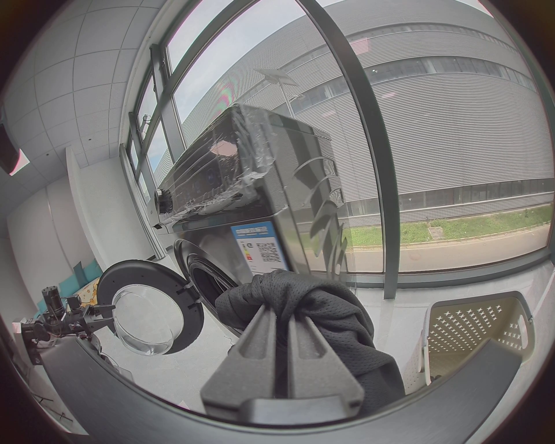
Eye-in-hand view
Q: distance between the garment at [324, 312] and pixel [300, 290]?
Around 19 mm
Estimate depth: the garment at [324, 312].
Around 75 mm
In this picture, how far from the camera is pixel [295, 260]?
Around 165 mm
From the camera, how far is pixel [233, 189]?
Around 141 mm
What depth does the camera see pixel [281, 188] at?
Around 154 mm
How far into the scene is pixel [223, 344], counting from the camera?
Around 656 mm
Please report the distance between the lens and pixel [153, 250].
Around 2746 mm
